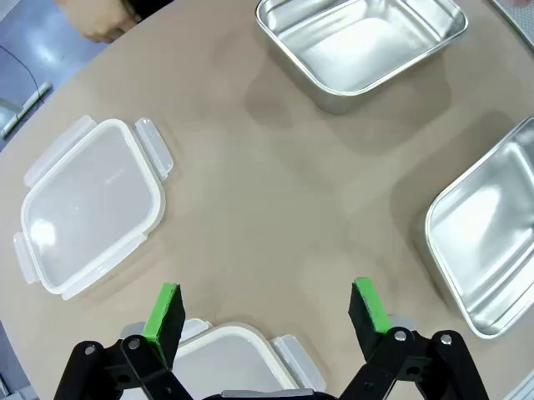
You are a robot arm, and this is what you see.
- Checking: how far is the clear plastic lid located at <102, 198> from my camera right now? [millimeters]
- approx. 270 millimetres
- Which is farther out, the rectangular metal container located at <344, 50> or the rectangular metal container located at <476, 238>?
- the rectangular metal container located at <344, 50>
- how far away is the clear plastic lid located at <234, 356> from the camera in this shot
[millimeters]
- approx. 240 millimetres
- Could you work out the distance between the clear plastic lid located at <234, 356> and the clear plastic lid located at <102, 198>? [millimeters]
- approx. 195 millimetres
